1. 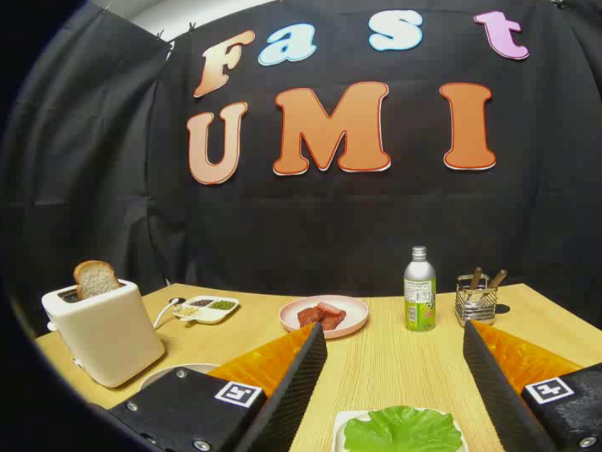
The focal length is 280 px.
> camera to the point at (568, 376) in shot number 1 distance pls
44 mm.
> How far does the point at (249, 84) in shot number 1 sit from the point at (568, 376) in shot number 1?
1123 mm.
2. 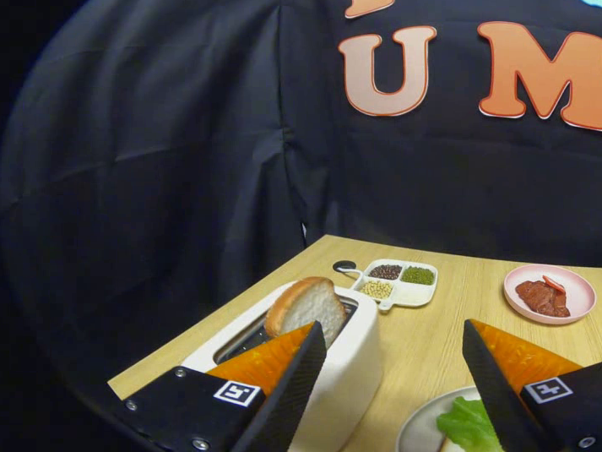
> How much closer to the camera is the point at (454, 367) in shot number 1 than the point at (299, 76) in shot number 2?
547 mm.
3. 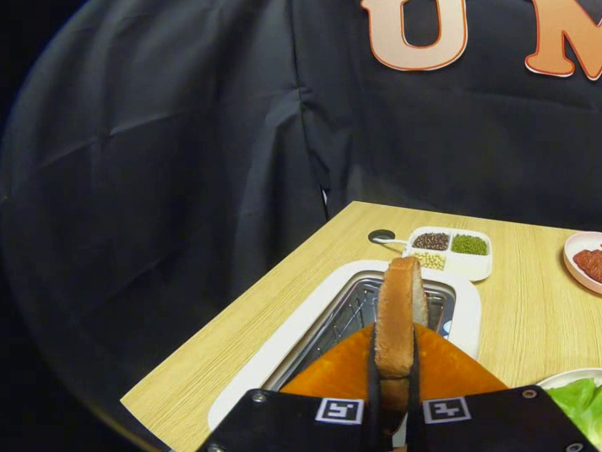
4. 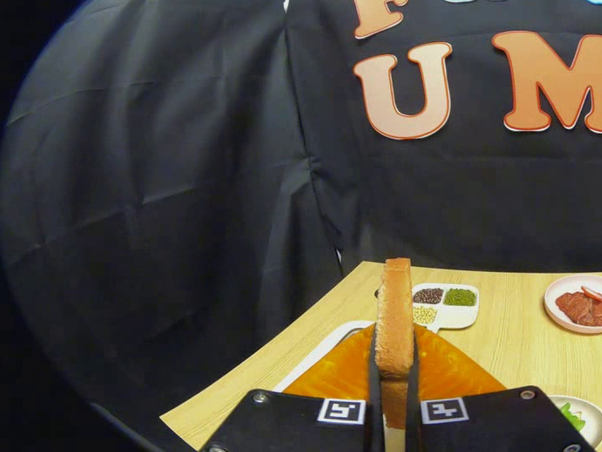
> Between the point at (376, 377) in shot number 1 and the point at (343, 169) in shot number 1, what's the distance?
631 mm.
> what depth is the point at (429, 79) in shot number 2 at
596 mm.
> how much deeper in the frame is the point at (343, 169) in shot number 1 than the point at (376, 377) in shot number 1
427 mm.
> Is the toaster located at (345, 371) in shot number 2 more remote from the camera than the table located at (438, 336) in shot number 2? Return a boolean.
False
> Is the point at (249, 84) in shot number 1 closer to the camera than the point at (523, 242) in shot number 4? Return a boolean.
False
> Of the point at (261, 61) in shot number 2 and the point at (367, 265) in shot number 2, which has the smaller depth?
The point at (367, 265) in shot number 2.
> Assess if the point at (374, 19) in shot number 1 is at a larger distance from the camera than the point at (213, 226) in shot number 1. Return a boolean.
False
